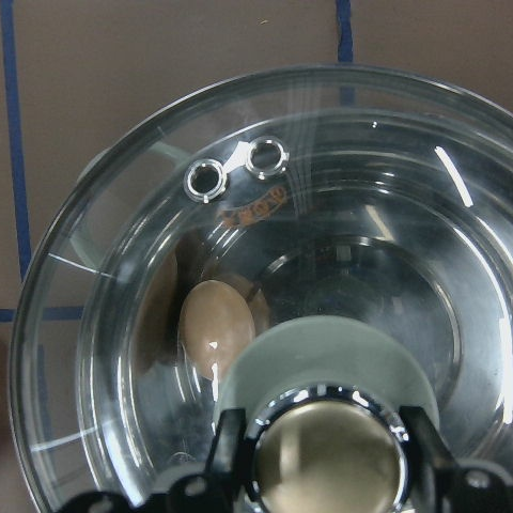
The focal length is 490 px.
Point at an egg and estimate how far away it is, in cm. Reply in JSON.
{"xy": [216, 321], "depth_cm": 26.9}
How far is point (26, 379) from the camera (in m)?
0.20
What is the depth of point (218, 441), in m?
0.13
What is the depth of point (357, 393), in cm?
14.0
